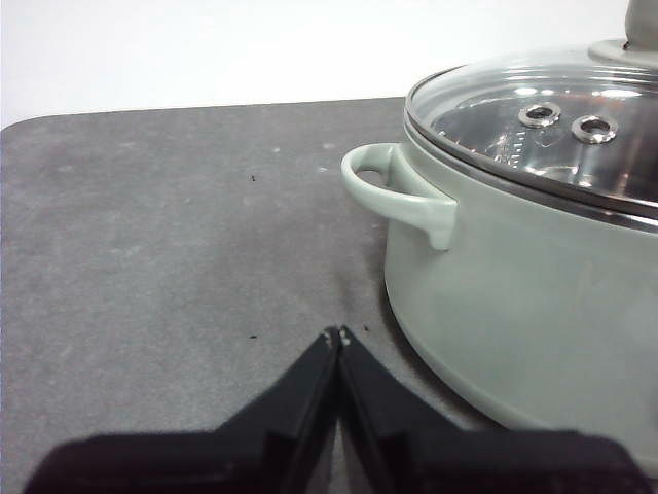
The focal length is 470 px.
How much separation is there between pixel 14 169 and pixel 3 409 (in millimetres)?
380

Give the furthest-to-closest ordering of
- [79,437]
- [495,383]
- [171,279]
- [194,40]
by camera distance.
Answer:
[194,40] > [171,279] > [79,437] > [495,383]

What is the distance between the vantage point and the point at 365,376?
99 mm

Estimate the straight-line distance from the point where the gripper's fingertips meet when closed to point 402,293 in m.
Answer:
0.129

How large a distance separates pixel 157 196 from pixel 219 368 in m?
0.255

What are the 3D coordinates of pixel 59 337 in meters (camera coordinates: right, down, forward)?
(-0.179, 0.058, 0.303)

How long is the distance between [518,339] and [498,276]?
1.17 inches

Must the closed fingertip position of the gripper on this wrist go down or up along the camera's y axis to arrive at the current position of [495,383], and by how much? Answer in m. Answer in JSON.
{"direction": "down", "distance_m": 0.037}

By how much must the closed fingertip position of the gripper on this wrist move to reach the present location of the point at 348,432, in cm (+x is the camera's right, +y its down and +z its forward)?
(0.3, 1.5, -2.8)

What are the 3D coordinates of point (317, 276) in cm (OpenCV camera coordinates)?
(-1.5, 2.2, 35.6)

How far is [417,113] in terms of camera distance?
25.2cm

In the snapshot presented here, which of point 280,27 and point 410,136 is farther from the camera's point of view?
point 280,27

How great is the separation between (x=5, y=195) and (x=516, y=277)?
508mm

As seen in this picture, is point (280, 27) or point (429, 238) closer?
point (429, 238)

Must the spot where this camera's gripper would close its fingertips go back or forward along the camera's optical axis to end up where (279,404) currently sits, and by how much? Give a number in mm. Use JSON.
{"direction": "back", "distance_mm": 45}

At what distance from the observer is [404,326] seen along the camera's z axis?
0.264 m

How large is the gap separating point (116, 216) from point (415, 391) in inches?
12.72

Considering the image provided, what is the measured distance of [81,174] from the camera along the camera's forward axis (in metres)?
0.519

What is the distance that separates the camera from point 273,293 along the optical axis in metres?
0.340

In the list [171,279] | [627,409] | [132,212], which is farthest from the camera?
[132,212]

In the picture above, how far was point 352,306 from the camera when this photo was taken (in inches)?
12.86

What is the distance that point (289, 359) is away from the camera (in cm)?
28.6

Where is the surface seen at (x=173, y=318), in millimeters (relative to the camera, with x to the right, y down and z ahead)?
(-111, 48, 317)

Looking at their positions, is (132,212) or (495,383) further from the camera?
(132,212)

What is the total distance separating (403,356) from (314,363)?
19.1 cm

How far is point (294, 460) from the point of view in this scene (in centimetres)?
7.3

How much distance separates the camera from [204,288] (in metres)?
0.345
